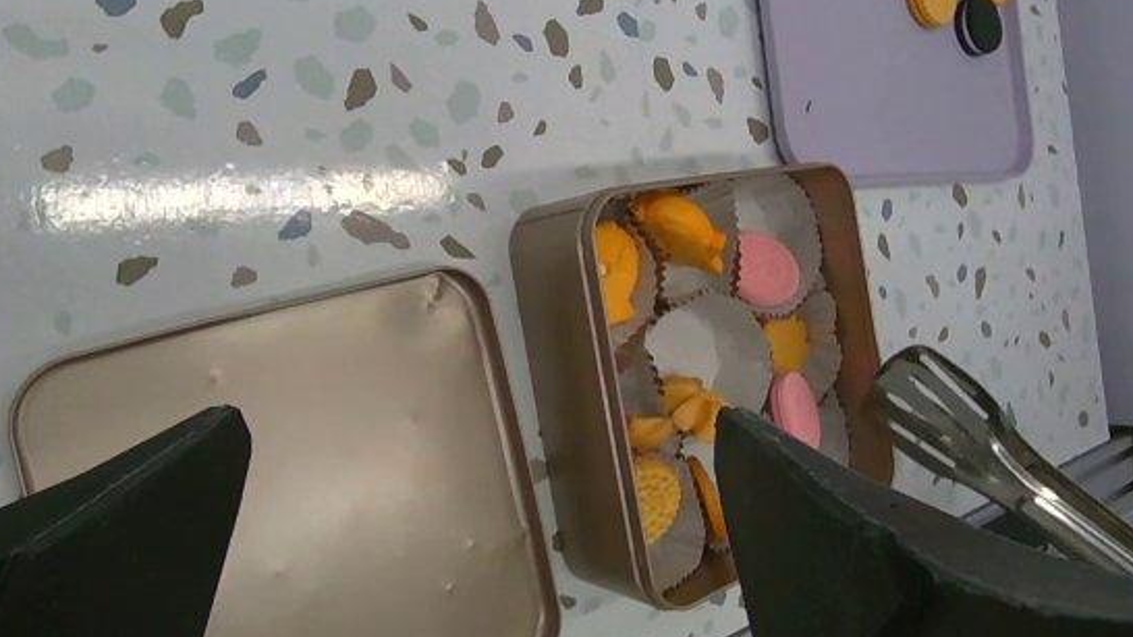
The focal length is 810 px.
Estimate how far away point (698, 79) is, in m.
0.451
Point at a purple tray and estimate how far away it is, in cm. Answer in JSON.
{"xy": [878, 94], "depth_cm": 54.2}
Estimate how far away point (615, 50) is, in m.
0.419
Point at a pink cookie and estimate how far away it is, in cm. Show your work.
Location: (768, 268)
Edge pixels: (767, 308), (770, 235)
Apparent size = sqrt((770 - 767)**2 + (308 - 235)**2) = 73 px
Physical size ~ 4.1 cm
Depth = focal length * physical size / apparent size = 810 * 4.1 / 73 = 45.5 cm
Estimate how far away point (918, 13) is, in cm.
56.7
